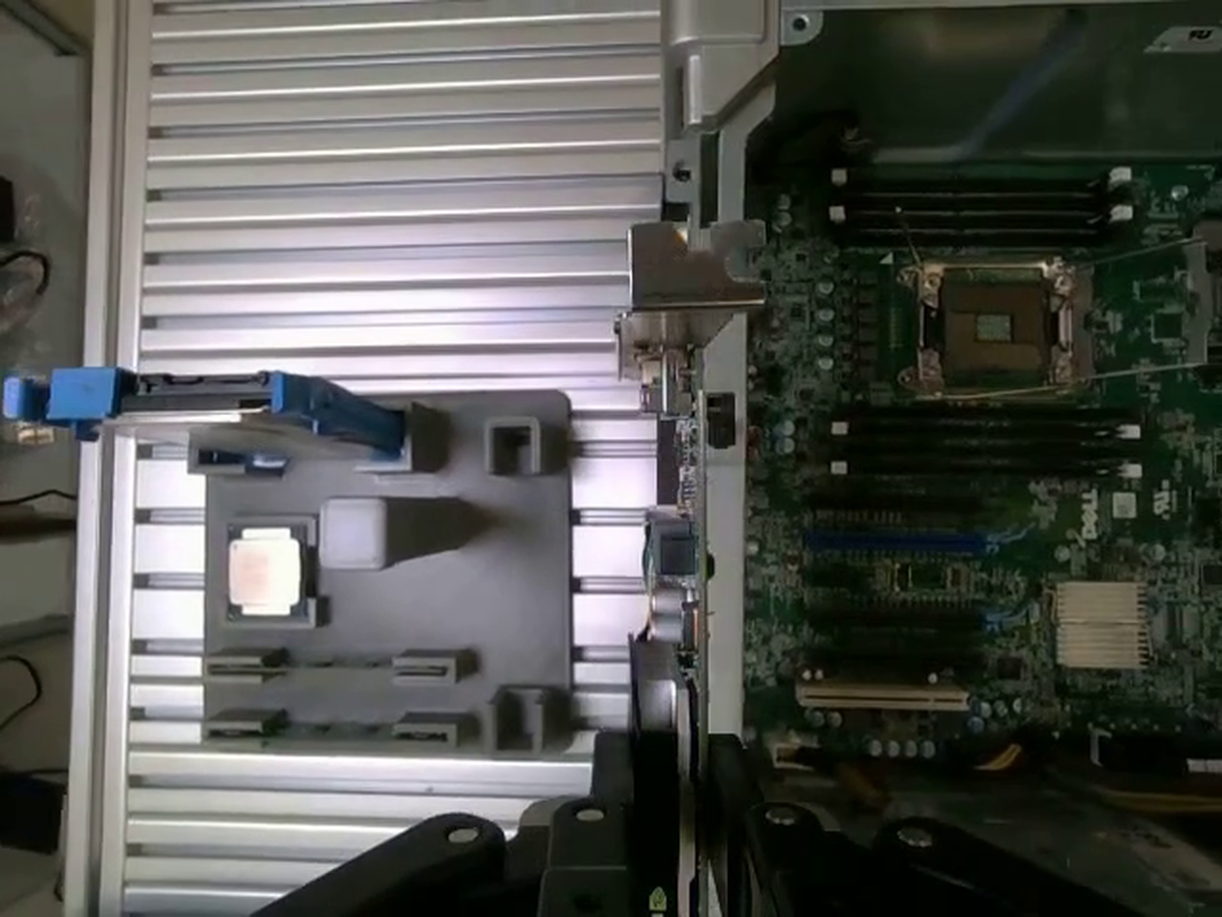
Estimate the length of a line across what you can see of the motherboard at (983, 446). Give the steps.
True span ≈ 31.2 cm
Edges: (983, 167), (983, 744)
Apparent span = 744 - 167 = 577 px
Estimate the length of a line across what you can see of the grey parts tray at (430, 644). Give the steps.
True span ≈ 21.7 cm
Edges: (207, 573), (569, 573)
Apparent span = 569 - 207 = 362 px
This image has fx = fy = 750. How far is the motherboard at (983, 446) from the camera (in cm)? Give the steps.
Distance from the camera = focal length · true span / apparent span = 750 · 31.2 / 577 = 40.6 cm
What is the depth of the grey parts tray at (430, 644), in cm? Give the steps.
Distance from the camera = focal length · true span / apparent span = 750 · 21.7 / 362 = 45.0 cm
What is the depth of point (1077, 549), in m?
0.40
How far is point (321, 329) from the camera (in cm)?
45.7
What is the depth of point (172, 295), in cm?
46.4
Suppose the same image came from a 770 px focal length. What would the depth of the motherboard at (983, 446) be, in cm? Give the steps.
Distance from the camera = focal length · true span / apparent span = 770 · 31.2 / 577 = 41.6 cm
